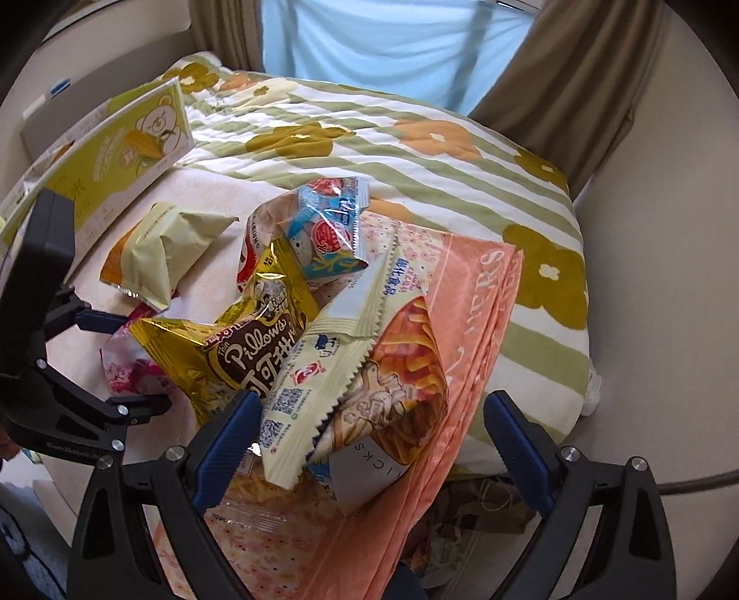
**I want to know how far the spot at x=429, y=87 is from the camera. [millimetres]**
About 1015mm

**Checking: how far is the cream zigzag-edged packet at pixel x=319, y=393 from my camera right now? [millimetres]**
About 89mm

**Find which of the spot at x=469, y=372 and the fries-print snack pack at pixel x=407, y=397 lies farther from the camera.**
The spot at x=469, y=372

